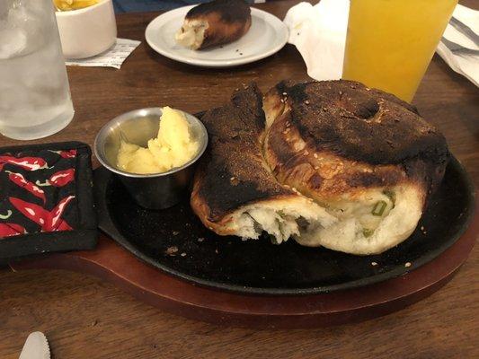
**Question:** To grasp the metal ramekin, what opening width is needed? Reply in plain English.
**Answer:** Around 7.2 cm across.

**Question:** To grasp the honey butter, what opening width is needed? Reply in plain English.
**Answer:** Around 5.6 cm across.

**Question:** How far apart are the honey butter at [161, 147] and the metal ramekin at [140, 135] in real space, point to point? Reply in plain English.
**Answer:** I get 3.5 cm.

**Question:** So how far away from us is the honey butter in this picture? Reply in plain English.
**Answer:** The depth is 48.9 cm.

